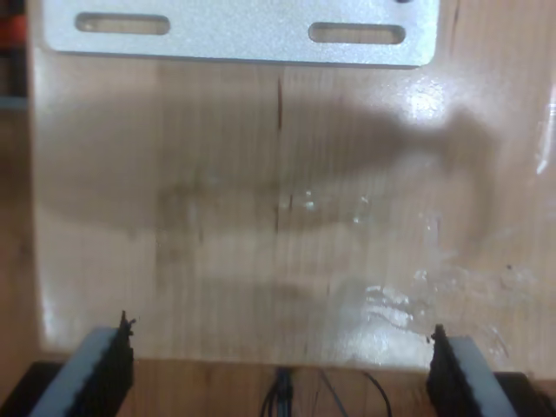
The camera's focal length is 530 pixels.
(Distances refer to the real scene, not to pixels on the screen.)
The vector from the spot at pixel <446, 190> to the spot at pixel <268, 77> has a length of 7.2 cm.
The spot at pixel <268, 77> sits 17.7 cm from the camera.
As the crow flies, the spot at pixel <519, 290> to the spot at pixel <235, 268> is 10.1 cm.
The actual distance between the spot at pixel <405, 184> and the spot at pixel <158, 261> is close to 9.2 cm.
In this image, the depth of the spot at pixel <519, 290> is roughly 18.9 cm.
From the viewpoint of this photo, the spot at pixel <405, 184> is 18.3 cm away.
